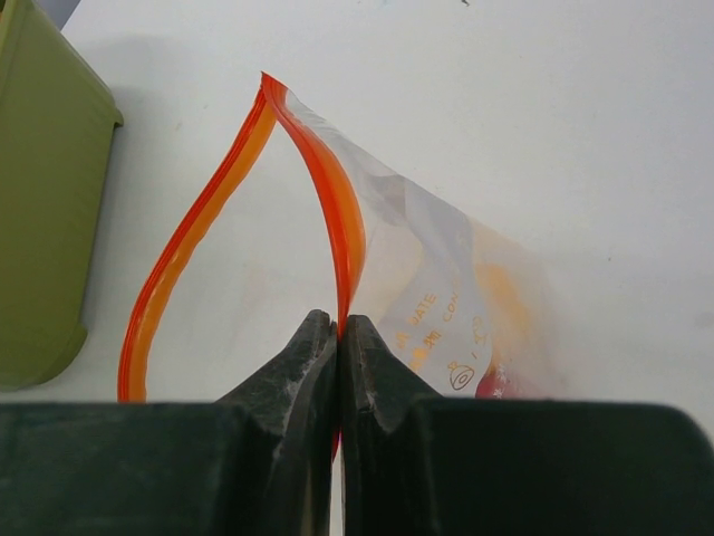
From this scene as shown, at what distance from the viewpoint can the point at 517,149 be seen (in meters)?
0.42

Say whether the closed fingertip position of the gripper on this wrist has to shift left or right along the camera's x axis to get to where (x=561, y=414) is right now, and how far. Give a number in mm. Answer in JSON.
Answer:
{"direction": "right", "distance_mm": 20}

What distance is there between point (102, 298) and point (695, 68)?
0.57 m

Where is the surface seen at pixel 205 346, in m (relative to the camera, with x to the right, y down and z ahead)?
(-0.131, 0.068, 0.414)

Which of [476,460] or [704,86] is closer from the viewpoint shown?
[476,460]

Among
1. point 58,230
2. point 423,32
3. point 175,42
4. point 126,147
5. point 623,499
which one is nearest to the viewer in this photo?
point 623,499

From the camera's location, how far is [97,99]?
48.9cm

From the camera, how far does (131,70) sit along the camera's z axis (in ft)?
1.87

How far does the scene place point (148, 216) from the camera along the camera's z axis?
0.48 meters

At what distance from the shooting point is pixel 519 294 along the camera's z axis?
369mm

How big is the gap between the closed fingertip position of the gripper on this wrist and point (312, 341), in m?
0.03

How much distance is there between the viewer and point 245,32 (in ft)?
1.80

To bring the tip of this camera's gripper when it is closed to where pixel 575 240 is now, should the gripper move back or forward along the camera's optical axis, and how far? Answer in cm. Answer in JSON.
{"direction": "forward", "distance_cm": 22.7}

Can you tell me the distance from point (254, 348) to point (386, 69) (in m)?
0.30

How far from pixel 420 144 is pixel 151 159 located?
0.944ft

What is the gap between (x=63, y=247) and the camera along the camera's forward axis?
0.42 meters

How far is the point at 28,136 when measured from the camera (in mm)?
382

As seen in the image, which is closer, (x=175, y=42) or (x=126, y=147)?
(x=126, y=147)

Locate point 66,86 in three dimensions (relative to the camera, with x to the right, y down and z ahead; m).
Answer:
(-0.271, -0.169, 0.438)

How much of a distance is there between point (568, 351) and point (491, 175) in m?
0.16

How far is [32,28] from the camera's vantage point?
39.8 centimetres

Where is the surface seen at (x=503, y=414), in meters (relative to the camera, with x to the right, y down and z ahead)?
(0.011, 0.011, 0.035)

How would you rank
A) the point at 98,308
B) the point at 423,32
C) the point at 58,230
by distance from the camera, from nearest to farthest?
the point at 58,230 < the point at 98,308 < the point at 423,32

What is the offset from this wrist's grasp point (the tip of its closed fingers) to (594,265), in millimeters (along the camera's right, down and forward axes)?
(185, -20, 217)

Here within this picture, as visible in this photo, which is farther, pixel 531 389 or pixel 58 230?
pixel 58 230

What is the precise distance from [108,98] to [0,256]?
0.24 metres

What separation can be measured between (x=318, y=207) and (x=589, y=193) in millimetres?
228
